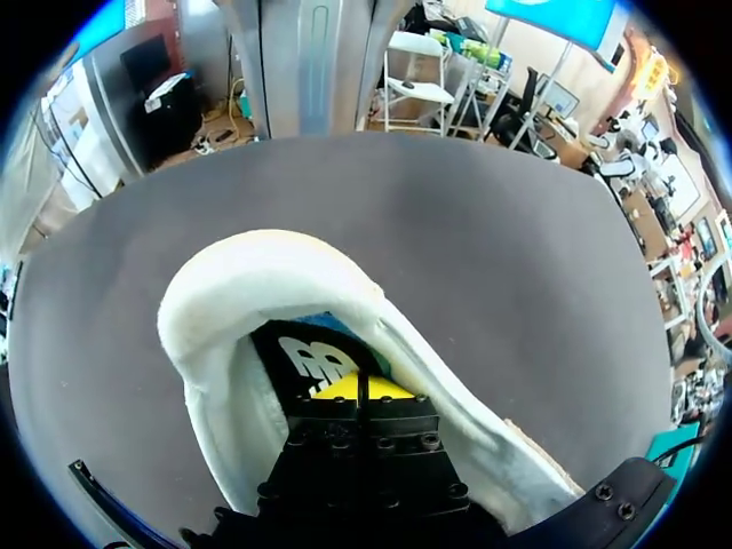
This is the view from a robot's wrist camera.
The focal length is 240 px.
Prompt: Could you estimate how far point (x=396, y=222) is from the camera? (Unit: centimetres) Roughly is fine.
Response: about 19 cm

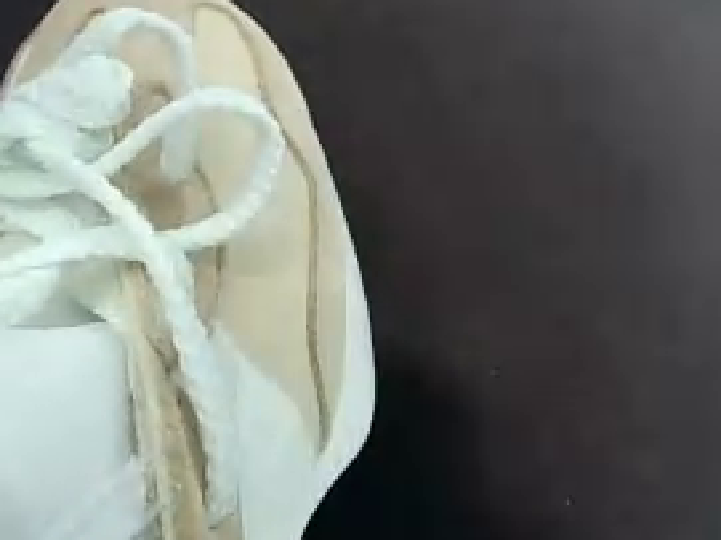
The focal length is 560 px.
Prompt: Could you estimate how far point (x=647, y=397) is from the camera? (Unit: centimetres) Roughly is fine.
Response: about 22 cm

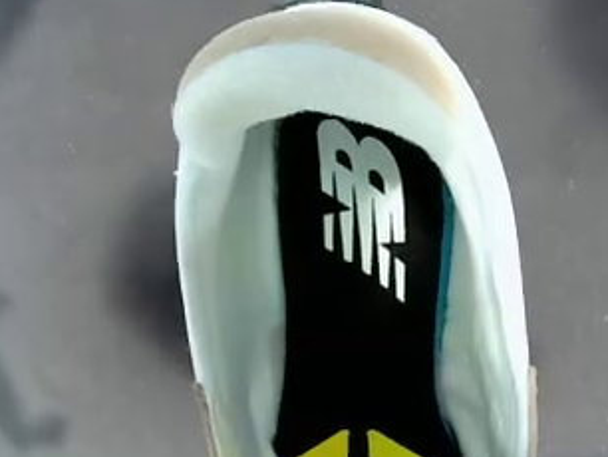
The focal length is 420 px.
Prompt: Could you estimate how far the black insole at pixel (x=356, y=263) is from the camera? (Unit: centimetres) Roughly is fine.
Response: about 14 cm

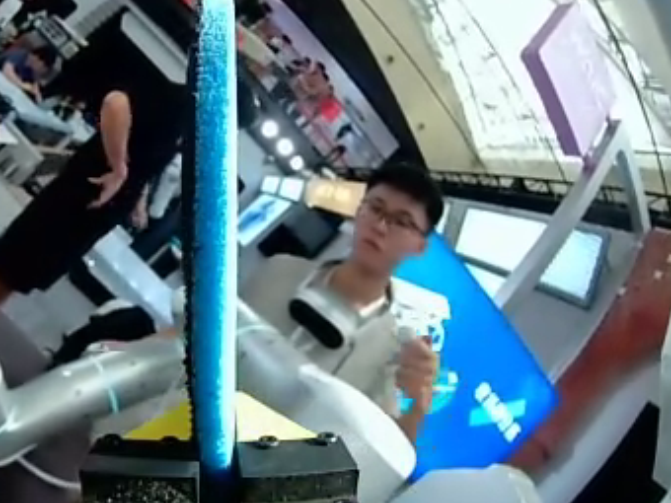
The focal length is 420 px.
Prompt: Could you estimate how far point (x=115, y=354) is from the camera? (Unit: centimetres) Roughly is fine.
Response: about 55 cm

